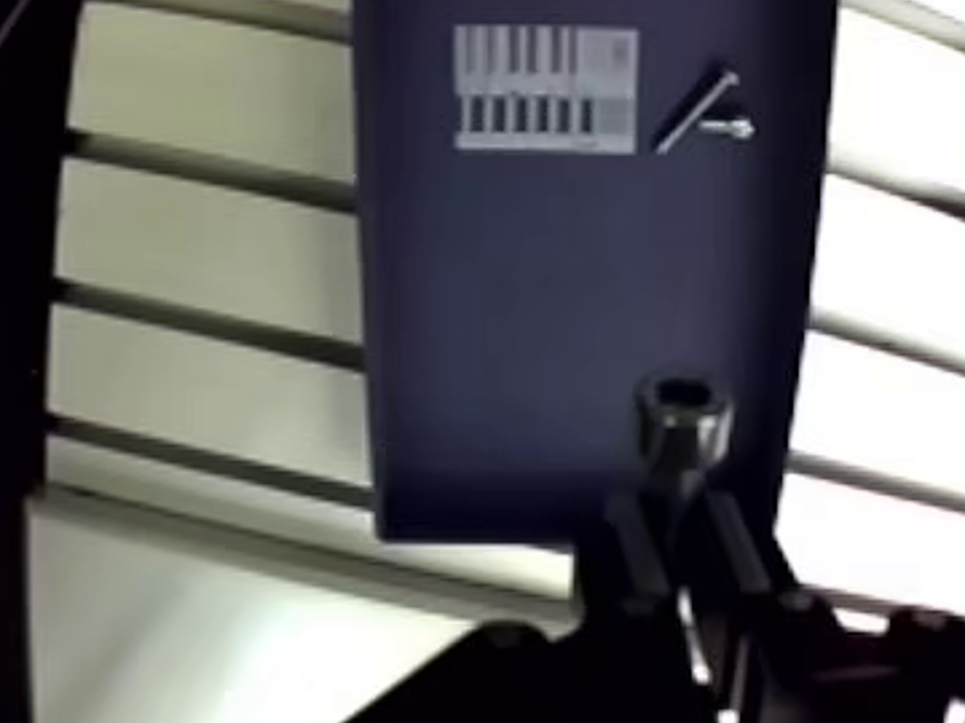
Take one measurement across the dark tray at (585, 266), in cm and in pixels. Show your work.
Actual size: about 12.7 cm
Opposite edges: (363, 231), (813, 231)
Size in the image = 813 - 363 = 450 px
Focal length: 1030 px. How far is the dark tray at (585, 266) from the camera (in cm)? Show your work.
Depth = focal length * actual size / size in the image = 1030 * 12.7 / 450 = 29.1 cm
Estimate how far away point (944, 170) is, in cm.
28.8
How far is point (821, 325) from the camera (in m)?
0.319
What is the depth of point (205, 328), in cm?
32.2
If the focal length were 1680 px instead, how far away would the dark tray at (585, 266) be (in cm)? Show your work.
Depth = focal length * actual size / size in the image = 1680 * 12.7 / 450 = 47.4 cm
